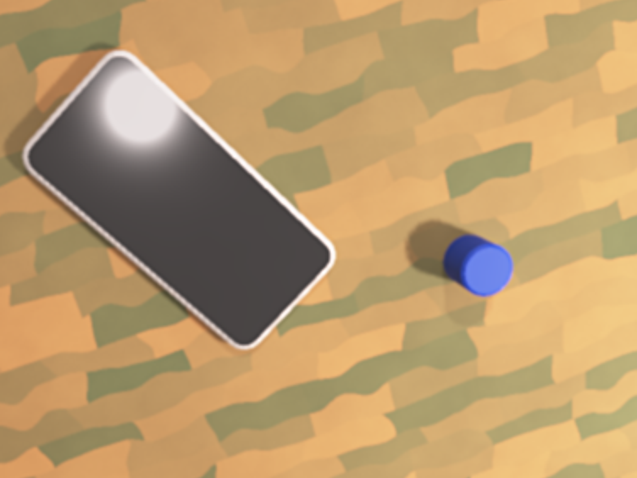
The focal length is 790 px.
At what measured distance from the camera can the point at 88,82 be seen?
0.332 meters

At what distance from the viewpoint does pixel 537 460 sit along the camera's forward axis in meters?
0.438

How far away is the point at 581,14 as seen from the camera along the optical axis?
0.388m

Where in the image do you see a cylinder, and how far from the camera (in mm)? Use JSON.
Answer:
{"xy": [478, 265], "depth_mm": 377}

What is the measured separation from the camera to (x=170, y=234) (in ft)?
1.163

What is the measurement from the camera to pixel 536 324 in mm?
419

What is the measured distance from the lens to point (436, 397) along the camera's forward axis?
41.5 centimetres

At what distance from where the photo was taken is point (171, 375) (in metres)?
0.378

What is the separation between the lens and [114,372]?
37.0 cm

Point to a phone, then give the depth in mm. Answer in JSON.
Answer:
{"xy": [178, 200], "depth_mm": 352}
